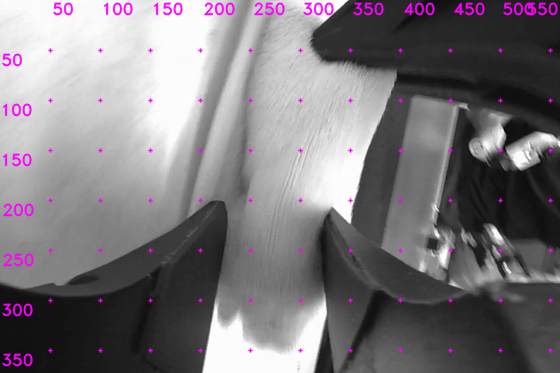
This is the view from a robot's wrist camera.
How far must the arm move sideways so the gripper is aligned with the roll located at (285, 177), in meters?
right by 0.006
